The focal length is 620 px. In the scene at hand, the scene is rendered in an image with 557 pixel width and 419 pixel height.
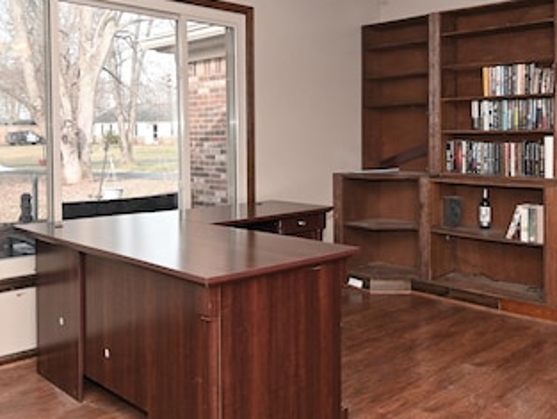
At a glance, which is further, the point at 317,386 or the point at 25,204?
the point at 25,204

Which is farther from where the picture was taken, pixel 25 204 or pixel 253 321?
pixel 25 204

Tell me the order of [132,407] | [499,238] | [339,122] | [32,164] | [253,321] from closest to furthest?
[253,321] → [132,407] → [32,164] → [499,238] → [339,122]

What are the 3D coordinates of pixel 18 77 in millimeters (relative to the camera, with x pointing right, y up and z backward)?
(-1472, 757, -3581)

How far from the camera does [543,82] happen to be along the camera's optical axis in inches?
166

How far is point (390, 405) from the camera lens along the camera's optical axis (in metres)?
2.94

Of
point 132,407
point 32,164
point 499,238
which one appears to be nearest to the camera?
point 132,407

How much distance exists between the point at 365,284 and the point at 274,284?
2.82 metres

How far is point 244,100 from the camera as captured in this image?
461 cm

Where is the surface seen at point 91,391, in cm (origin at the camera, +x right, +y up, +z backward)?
(-91, -89, -320)

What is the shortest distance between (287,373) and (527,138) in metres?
3.10

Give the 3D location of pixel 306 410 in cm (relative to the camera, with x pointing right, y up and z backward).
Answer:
(12, -78, -248)

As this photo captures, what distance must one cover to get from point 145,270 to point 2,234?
4.87 ft

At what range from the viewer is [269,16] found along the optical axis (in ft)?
15.5

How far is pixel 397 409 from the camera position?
2.90 m

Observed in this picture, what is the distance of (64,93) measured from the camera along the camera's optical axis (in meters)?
3.76

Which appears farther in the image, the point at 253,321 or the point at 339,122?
the point at 339,122

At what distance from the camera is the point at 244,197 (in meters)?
4.69

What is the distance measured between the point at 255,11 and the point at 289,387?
312 centimetres

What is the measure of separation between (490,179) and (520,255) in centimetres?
70

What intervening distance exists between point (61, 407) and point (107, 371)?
350mm

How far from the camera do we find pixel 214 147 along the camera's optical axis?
462 centimetres

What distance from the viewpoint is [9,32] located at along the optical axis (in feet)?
11.5
